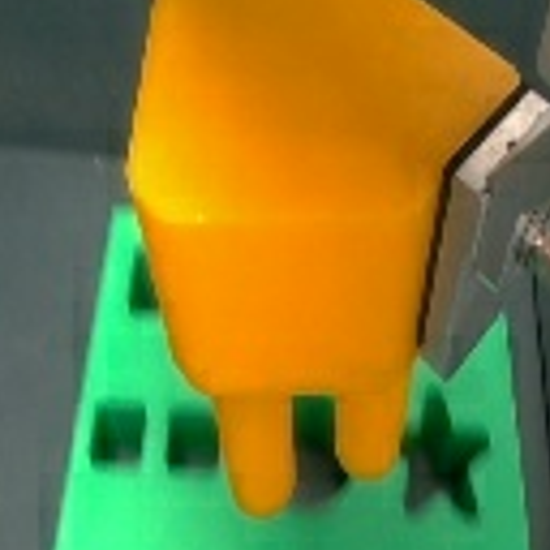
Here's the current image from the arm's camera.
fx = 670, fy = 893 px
Give the depth of the spot at (285,341) relative to the camera. (in millimetres)
131 mm

Order the spot at (208,135) and the spot at (491,487) by distance to the camera: which is closest?
the spot at (208,135)

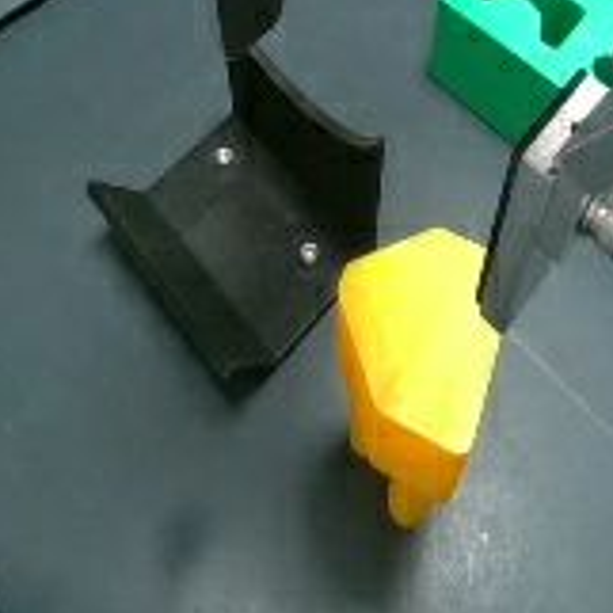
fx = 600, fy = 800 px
Give the depth of the spot at (420,348) relative to the camera. (in millimetres)
205 mm

Order the spot at (222,416) and the spot at (409,142) by distance to the camera: which is closest?
the spot at (222,416)

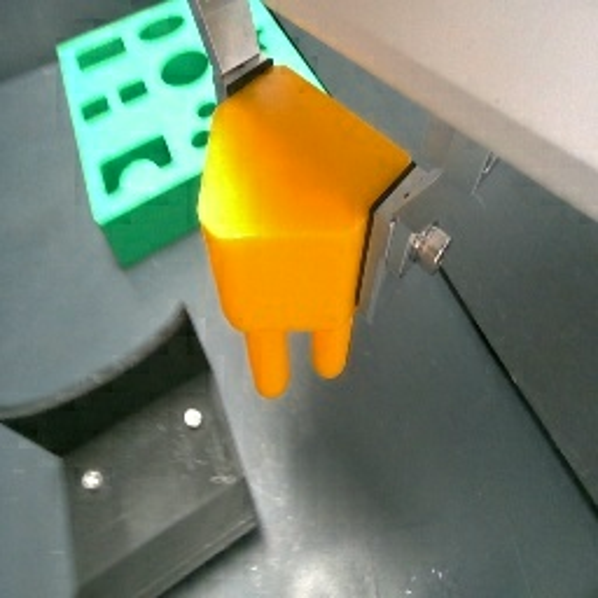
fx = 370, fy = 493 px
Give the depth of the spot at (498,381) relative to the camera. (in millimetres)
281 mm

Order the spot at (484,309) and the spot at (22,75) by distance to the camera: which is closest?
the spot at (484,309)

